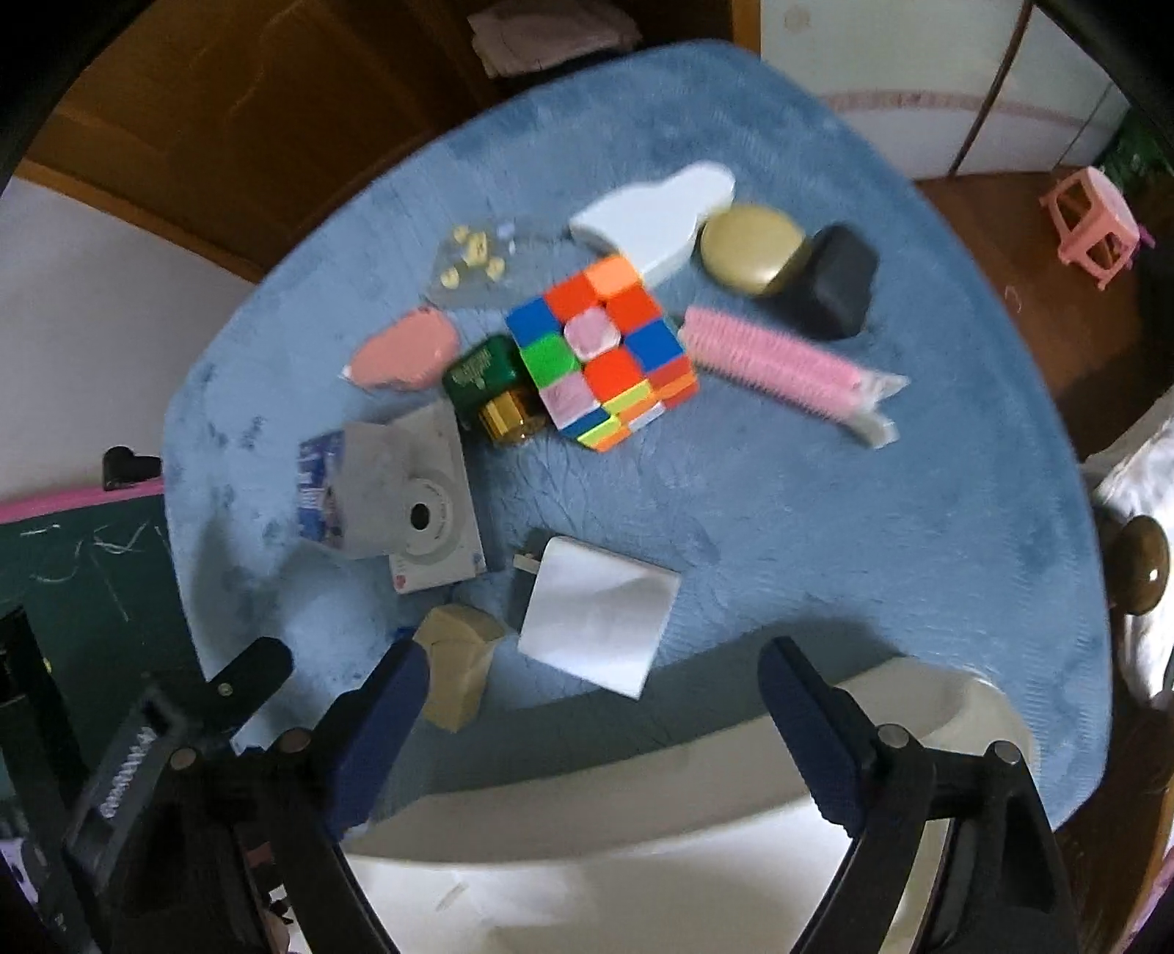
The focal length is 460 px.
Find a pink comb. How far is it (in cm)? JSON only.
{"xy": [771, 364], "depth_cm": 16.9}
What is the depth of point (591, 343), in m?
0.153
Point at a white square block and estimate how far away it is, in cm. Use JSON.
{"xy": [599, 613], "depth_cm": 17.5}
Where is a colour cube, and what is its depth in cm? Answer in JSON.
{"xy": [602, 353], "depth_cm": 15.2}
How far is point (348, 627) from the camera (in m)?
0.235
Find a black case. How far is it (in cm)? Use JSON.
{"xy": [830, 290], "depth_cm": 15.6}
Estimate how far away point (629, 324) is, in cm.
15.0
